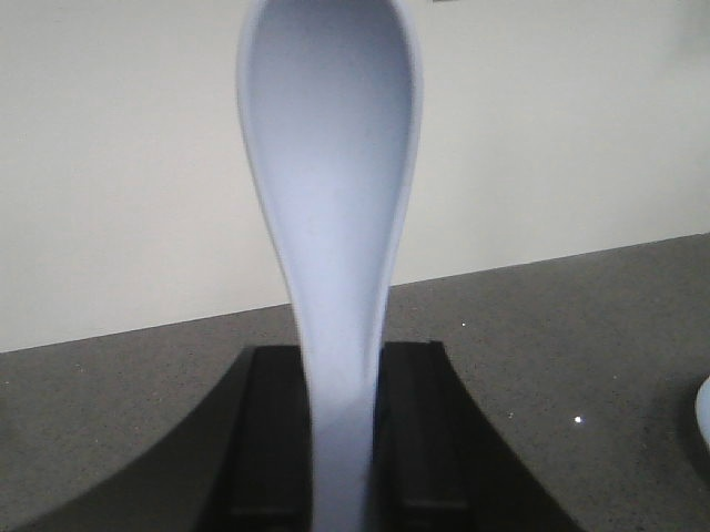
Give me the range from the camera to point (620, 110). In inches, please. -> Somewhere near 28.1 inches.
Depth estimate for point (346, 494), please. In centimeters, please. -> About 9.5 centimeters from the camera.
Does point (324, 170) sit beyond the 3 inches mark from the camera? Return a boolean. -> True
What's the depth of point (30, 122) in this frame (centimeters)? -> Estimated at 58.3 centimeters.
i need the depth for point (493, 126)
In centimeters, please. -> About 68.9 centimeters.
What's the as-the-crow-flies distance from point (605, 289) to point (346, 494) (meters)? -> Around 0.689 meters.
